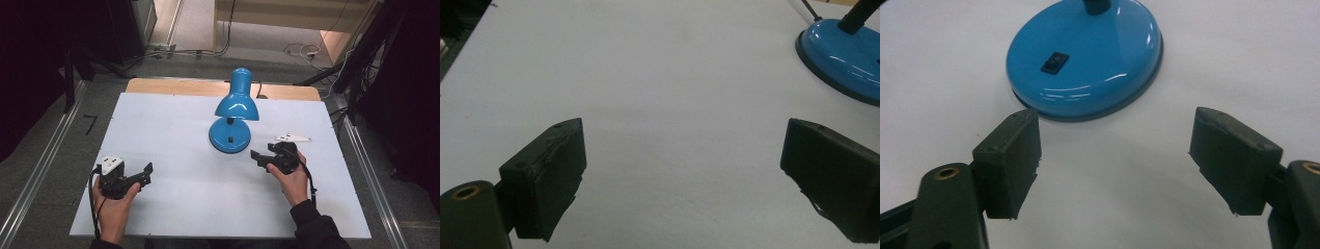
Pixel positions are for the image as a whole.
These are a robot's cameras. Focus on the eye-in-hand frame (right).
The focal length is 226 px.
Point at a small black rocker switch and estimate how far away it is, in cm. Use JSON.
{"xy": [1054, 61], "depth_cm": 18.0}
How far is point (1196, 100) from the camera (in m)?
0.167
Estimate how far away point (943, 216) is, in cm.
5.2
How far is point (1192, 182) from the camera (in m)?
0.138
